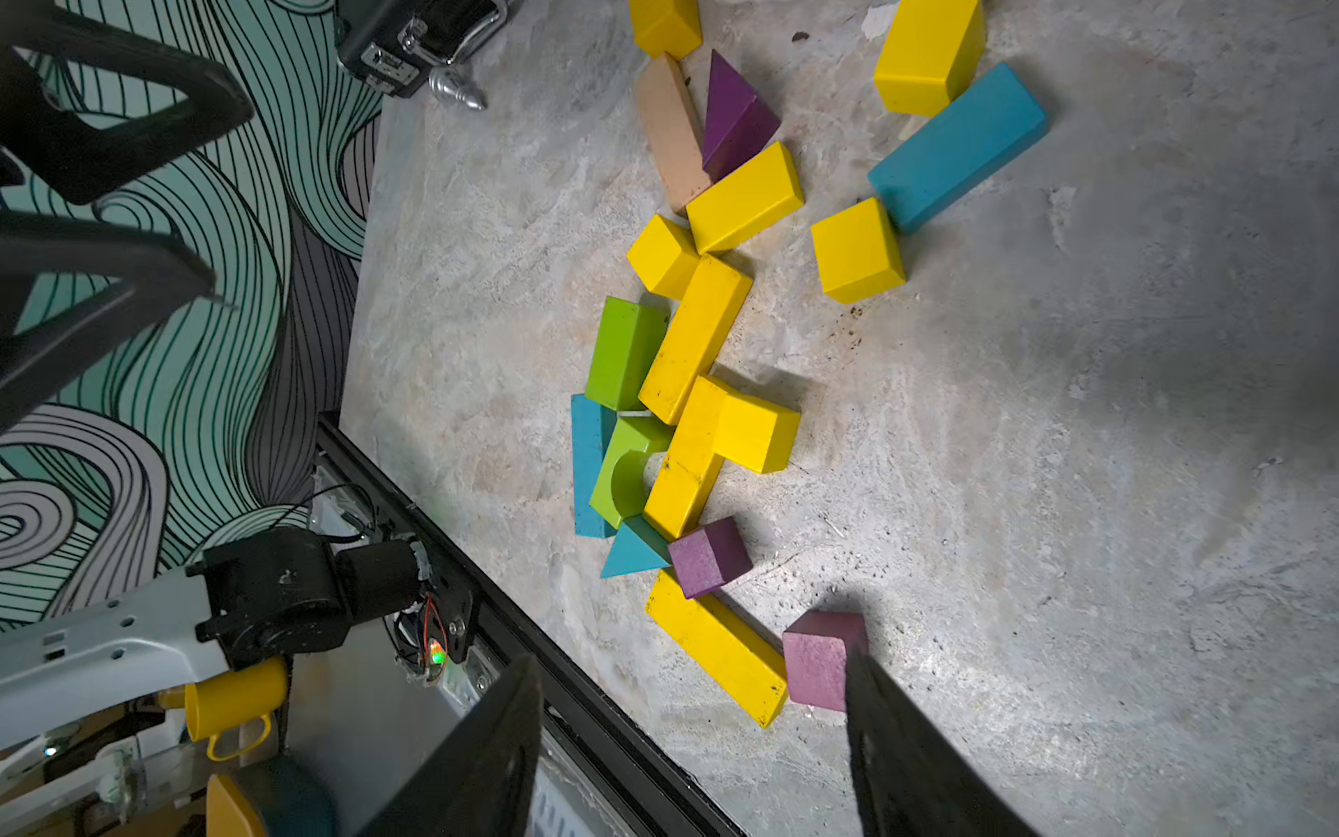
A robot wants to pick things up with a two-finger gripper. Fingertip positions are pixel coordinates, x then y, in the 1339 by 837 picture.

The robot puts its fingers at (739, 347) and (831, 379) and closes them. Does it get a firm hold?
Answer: No

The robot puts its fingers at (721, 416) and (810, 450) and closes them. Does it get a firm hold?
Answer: Yes

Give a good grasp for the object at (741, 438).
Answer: [[725, 492], [798, 361]]

